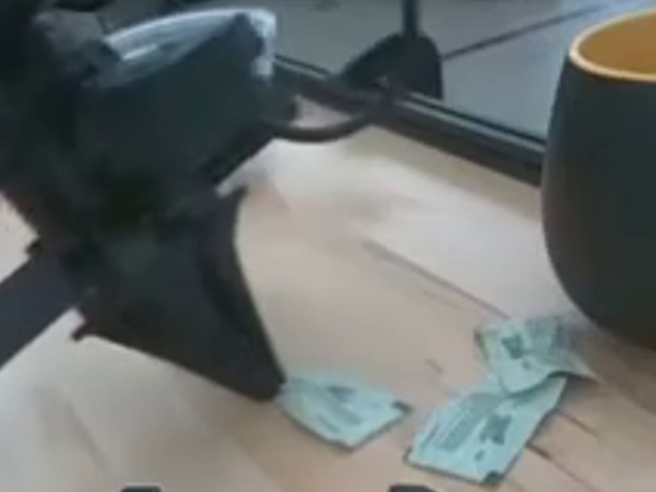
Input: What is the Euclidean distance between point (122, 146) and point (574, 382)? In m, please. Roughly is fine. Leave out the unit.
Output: 0.19
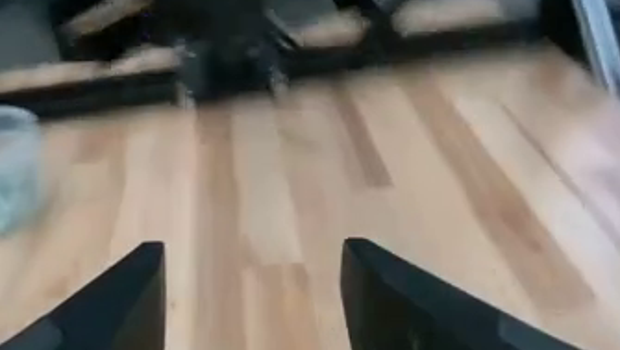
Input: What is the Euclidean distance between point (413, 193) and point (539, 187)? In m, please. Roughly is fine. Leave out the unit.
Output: 0.10
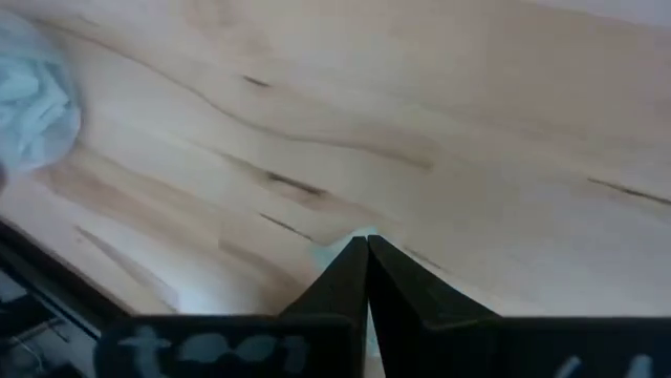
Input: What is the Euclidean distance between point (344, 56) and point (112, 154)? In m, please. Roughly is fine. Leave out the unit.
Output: 0.15
